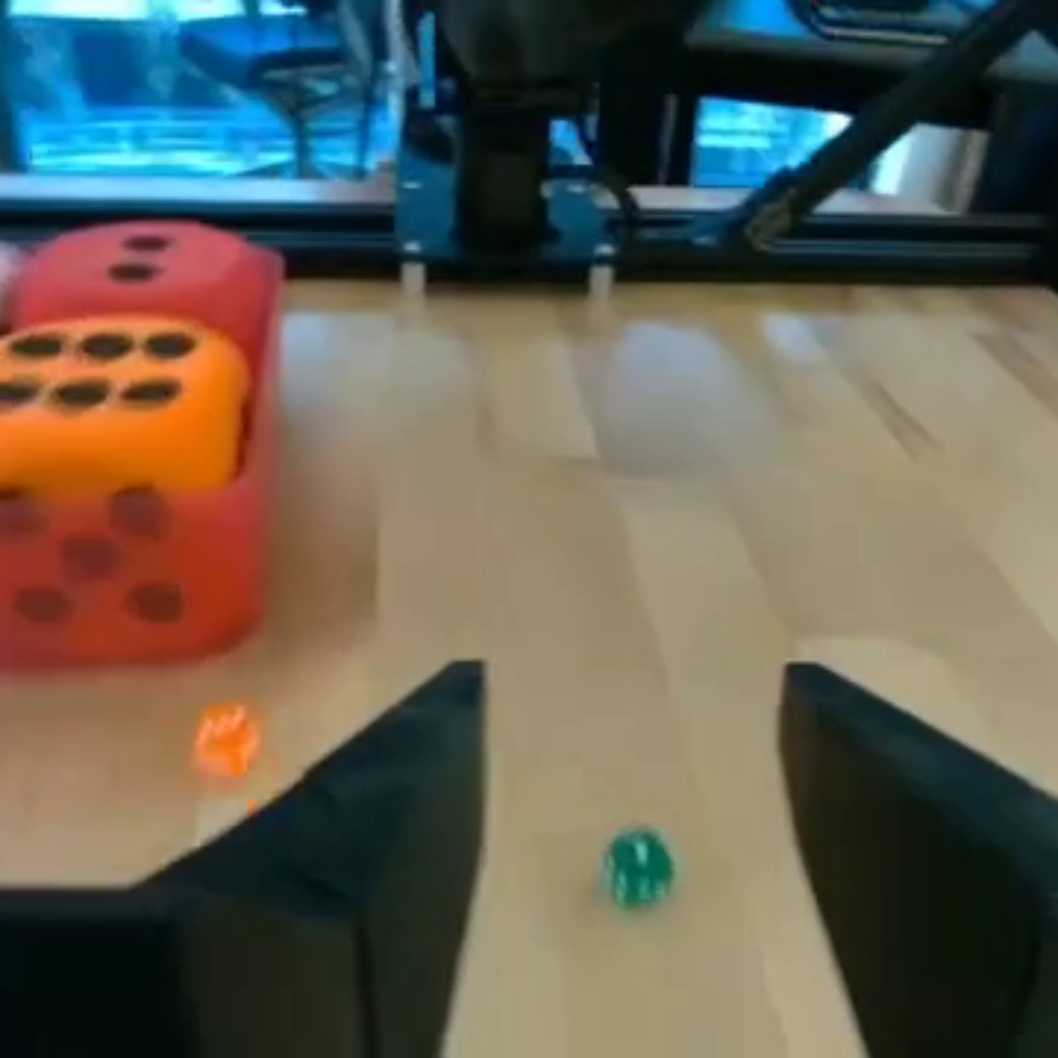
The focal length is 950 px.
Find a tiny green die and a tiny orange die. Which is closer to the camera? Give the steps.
Tiny green die: at (639, 865), depth ≈ 24.4 cm
Tiny orange die: at (227, 739), depth ≈ 27.3 cm
Depths: 24.4 < 27.3
Answer: tiny green die
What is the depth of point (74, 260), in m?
0.345
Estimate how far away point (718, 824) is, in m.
0.269
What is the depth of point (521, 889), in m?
0.249
